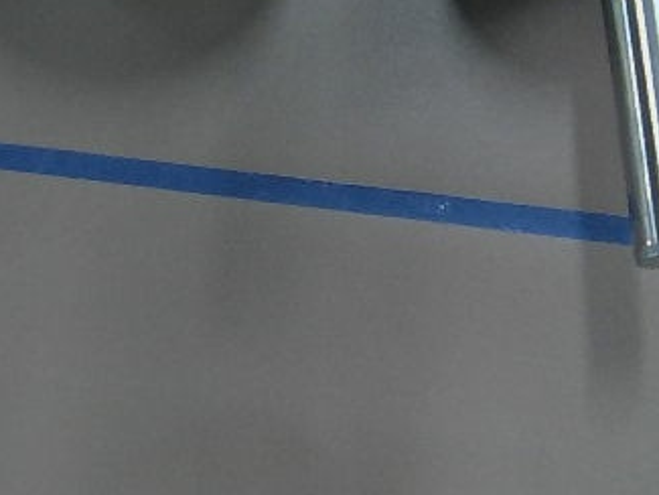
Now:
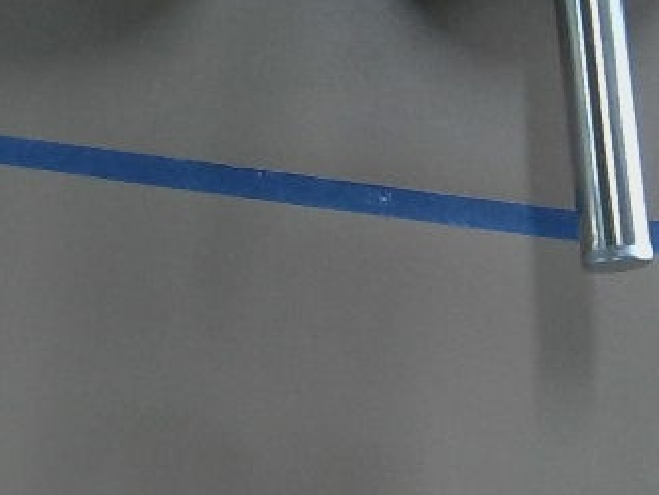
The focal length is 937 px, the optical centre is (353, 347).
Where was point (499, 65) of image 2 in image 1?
[548, 83]
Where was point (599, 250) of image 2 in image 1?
[652, 246]
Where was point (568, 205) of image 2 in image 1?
[617, 210]
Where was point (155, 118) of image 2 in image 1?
[228, 135]
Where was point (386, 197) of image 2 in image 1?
[444, 206]
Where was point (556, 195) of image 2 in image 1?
[604, 201]
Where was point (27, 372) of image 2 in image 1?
[108, 371]
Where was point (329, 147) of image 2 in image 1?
[390, 159]
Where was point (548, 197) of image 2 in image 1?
[596, 203]
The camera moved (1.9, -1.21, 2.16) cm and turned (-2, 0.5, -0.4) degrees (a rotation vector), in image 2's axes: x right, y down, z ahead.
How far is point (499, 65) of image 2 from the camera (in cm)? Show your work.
Match in image 1: (548, 83)
Lens distortion: small
Corrected for the turn = (548, 83) rotated by (2, -0.5, 0.4) degrees = (543, 49)
Parallax in x = 543 − 499 = 44 px
Pixels from centre = 543 − 353 = 190 px
Depth = (focal length × move right − pixels from centre × move ahead) ÷ parallax = (937 × 1.9 − 190 × 2.16) ÷ 44 = (1780.3 − 410.4) ÷ 44 = 1369.9 ÷ 44 = 31.1 cm
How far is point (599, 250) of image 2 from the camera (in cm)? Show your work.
Match in image 1: (652, 246)
Lens distortion: small
Corrected for the turn = (652, 246) rotated by (2, -0.5, 0.4) degrees = (645, 215)
Parallax in x = 645 − 599 = 46 px
Pixels from centre = 645 − 353 = 292 px
Depth = (focal length × move right − pixels from centre × move ahead) ÷ parallax = (937 × 1.9 − 292 × 2.16) ÷ 46 = (1780.3 − 630.72) ÷ 46 = 1149.58 ÷ 46 = 25.0 cm
